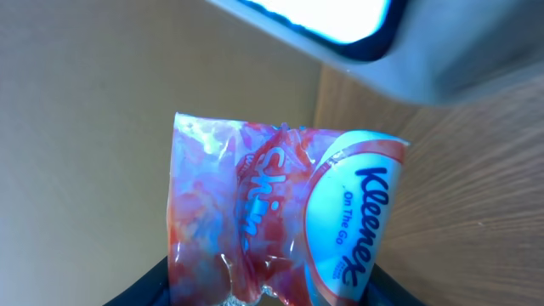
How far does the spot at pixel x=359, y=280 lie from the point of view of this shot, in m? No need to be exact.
0.06 m
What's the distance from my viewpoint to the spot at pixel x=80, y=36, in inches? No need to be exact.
6 in
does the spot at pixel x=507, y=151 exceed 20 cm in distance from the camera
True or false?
False
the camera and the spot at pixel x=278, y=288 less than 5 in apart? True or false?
True
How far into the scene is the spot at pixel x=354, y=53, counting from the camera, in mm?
73 mm
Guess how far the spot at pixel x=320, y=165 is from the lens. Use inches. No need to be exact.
3 in
